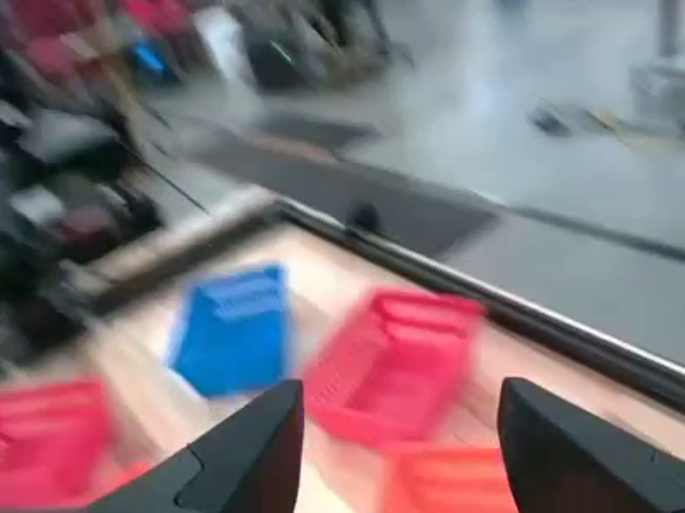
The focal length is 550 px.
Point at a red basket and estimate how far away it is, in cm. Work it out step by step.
Location: (384, 376)
Edges: (340, 435), (451, 297)
Apparent span = √((451 − 340)² + (435 − 297)²) = 177 px
True span ≈ 16.0 cm
Distance from the camera = focal length × true span ÷ apparent span = 550 × 16.0 ÷ 177 = 49.7 cm
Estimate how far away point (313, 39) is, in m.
4.355
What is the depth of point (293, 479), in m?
0.090
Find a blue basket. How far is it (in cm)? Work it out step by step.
Location: (230, 340)
Edges: (172, 344), (289, 323)
Apparent span = √((289 − 172)² + (344 − 323)²) = 119 px
True span ≈ 13.3 cm
Distance from the camera = focal length × true span ÷ apparent span = 550 × 13.3 ÷ 119 = 61.5 cm
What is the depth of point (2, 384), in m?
0.701
